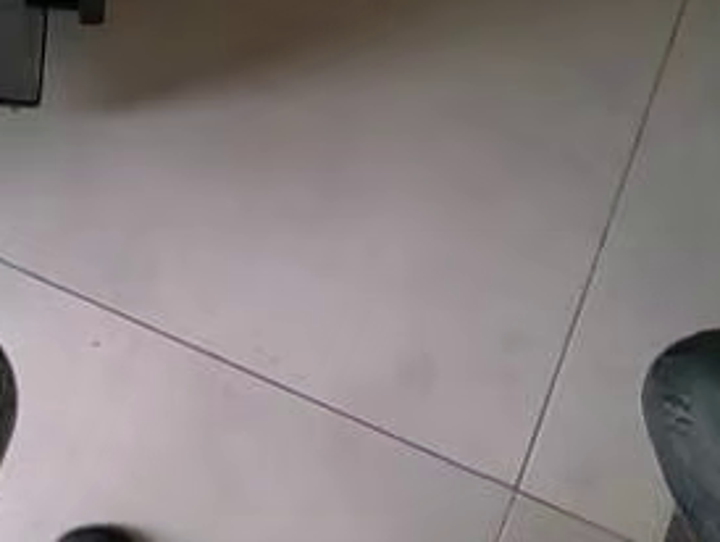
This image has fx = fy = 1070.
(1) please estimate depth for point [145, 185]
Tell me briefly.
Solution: Close to 69.8 cm.
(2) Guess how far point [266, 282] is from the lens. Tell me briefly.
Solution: Depth: 70.9 cm.
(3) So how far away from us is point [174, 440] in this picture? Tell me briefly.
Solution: 67.9 cm.
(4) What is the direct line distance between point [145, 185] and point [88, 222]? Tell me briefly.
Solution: Somewhere around 4.6 cm.
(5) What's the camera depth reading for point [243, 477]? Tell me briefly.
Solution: Somewhere near 68.5 cm.
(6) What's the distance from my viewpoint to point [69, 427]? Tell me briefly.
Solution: Its depth is about 66.4 cm.
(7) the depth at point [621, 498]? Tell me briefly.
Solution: Roughly 74.8 cm from the viewpoint.
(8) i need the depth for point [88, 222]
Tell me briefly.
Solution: About 68.5 cm.
